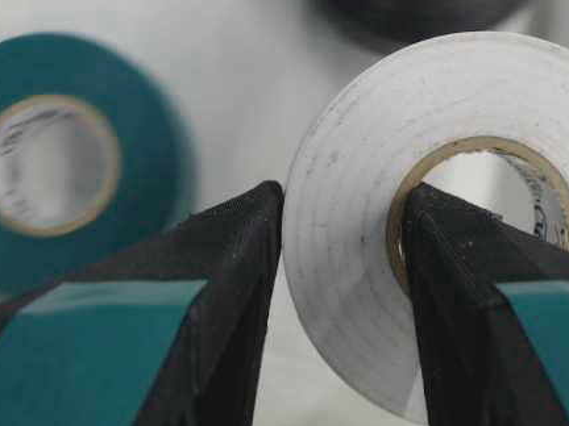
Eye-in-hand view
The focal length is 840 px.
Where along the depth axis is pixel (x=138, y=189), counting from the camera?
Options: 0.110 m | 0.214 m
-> 0.214 m
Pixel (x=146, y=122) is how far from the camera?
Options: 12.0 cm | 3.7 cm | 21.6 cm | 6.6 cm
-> 21.6 cm
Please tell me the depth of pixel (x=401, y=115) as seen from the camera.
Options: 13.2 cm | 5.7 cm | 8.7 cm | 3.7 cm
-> 13.2 cm
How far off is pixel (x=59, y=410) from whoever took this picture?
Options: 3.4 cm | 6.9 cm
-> 6.9 cm
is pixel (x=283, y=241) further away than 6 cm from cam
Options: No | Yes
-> Yes
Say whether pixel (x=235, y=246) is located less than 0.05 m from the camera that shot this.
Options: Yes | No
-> No
